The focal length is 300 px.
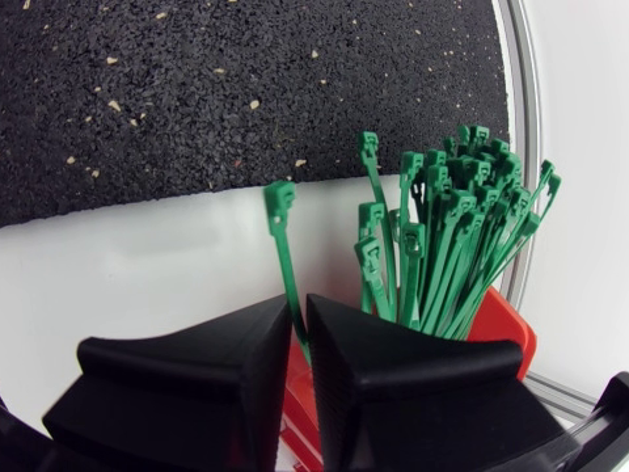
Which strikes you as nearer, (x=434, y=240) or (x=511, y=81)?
(x=434, y=240)

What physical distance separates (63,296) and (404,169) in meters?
0.165

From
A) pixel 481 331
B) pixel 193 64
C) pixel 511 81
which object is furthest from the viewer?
pixel 511 81

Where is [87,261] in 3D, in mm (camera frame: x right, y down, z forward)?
(-104, 13, 107)

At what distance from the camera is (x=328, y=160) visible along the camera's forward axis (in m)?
0.158

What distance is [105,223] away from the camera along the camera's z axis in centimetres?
10.9

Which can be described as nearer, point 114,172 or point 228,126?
point 114,172

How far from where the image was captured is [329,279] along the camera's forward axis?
19.2cm

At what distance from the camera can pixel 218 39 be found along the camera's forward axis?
109mm

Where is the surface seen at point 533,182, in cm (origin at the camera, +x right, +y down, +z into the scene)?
(33.0, -7.4, 35.3)

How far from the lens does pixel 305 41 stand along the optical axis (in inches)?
5.24

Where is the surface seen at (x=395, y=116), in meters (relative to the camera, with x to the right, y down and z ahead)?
(0.054, -0.078, 0.180)

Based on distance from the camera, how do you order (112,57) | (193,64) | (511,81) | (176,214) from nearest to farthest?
(112,57), (193,64), (176,214), (511,81)

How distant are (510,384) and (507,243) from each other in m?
0.100

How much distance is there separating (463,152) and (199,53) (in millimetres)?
131

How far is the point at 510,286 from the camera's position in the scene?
418 millimetres

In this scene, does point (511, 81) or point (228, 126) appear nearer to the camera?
point (228, 126)

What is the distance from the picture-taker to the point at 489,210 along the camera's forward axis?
11.2 centimetres

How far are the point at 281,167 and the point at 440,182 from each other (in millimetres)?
76

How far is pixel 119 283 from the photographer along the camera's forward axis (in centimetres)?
11.9

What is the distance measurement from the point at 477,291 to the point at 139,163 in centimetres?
16.4

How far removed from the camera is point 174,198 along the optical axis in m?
0.126

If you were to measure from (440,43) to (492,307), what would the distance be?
20.9 cm
